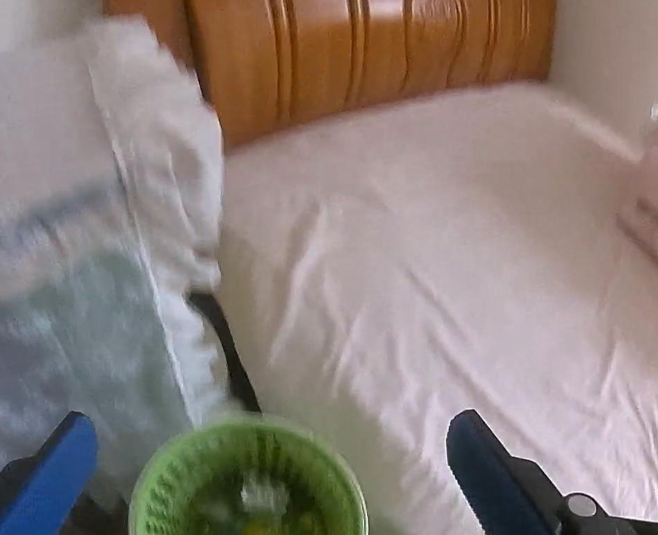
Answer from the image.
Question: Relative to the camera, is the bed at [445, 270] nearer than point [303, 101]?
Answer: yes

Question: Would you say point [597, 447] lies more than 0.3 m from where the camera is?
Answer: yes

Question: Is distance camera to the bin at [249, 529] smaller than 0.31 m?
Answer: no

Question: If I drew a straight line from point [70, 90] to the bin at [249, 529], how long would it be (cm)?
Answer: about 66.1 cm

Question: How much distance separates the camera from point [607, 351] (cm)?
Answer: about 66.8 cm

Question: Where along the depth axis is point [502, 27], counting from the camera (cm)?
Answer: about 109.0 cm

